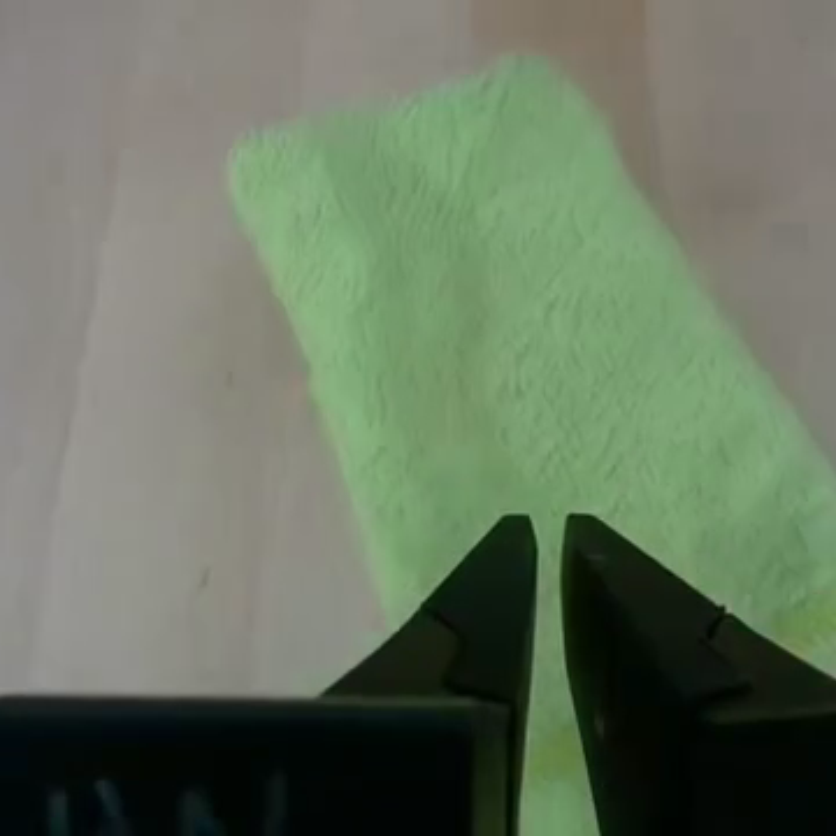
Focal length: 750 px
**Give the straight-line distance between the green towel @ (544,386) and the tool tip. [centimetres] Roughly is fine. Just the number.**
6

